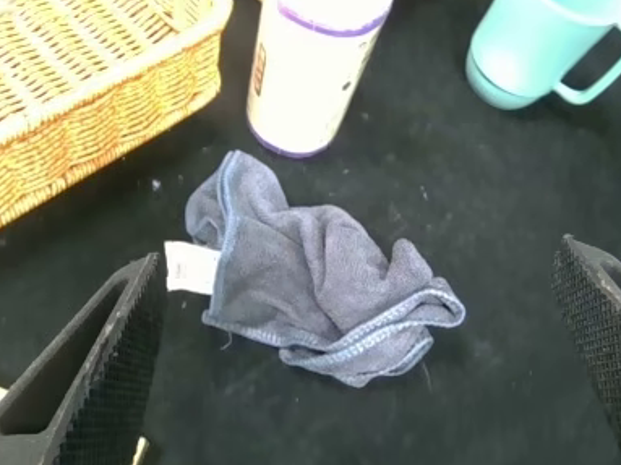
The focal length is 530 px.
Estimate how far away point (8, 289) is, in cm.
27.9
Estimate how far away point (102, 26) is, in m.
0.349
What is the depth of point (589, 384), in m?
0.333
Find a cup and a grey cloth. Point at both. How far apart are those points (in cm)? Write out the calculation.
Cup: at (542, 26), depth ≈ 33.4 cm
Grey cloth: at (315, 297), depth ≈ 27.5 cm
Difference across the image ≈ 22.6 cm
Depth difference = 33.4 − 27.5 = 5.9 cm
Straight-line distance = √(difference across the image² + depth difference²) = √(22.6² + 5.9²) = 23.4 cm
